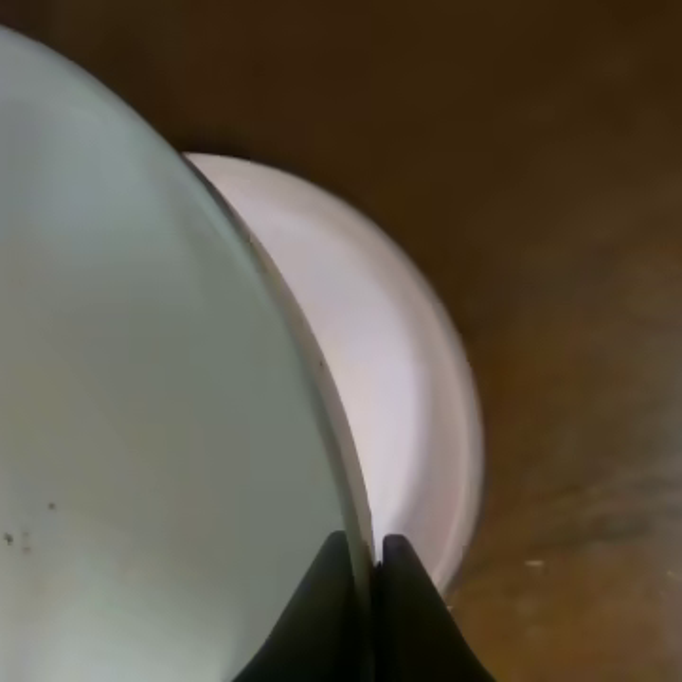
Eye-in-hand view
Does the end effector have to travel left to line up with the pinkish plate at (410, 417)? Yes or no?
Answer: no
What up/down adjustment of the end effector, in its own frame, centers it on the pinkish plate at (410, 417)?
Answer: Go 0.039 m down.
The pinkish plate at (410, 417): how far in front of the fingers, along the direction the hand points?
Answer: Estimated 0.106 m.
